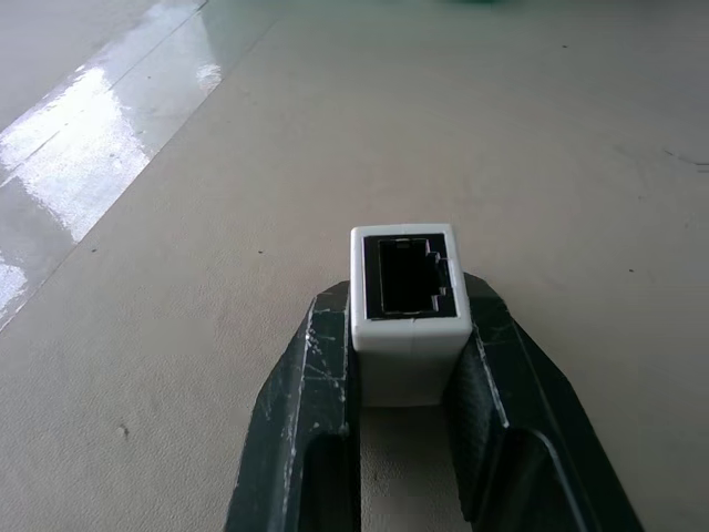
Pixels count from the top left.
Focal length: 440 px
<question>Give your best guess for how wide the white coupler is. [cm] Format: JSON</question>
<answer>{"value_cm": 1.9}</answer>
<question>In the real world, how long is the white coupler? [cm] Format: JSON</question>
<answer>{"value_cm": 3.4}</answer>
